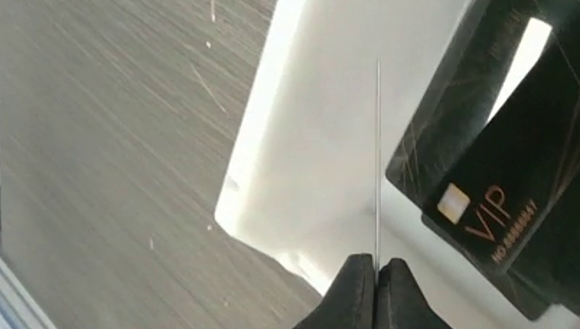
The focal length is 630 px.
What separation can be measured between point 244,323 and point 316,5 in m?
0.23

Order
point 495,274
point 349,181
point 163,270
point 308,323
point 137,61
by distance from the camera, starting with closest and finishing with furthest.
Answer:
1. point 308,323
2. point 495,274
3. point 349,181
4. point 137,61
5. point 163,270

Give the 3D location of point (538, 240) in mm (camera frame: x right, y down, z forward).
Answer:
(75, 23, 179)

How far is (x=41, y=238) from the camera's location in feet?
1.79

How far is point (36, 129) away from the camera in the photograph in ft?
1.64

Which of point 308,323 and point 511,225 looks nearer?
point 308,323

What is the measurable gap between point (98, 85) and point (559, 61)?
12.52 inches

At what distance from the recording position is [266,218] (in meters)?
0.21

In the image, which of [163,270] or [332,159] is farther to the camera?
[163,270]

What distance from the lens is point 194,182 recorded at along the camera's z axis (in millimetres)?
363

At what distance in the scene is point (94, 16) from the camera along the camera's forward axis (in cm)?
40.2

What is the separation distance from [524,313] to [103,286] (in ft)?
1.14

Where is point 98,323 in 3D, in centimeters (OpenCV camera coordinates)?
(-14.5, 12.4, 50.4)

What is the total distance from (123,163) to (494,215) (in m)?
0.28

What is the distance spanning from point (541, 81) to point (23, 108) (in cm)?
43.4

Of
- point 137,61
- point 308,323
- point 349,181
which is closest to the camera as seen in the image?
point 308,323

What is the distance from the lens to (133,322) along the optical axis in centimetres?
45.9

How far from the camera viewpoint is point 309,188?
213 mm

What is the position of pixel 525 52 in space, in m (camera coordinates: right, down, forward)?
(0.067, -0.032, 0.170)

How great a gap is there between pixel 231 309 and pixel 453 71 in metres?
0.22

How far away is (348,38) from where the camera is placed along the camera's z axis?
0.18 metres

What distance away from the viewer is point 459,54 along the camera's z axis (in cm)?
18.7

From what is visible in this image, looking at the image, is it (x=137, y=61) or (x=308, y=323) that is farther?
(x=137, y=61)
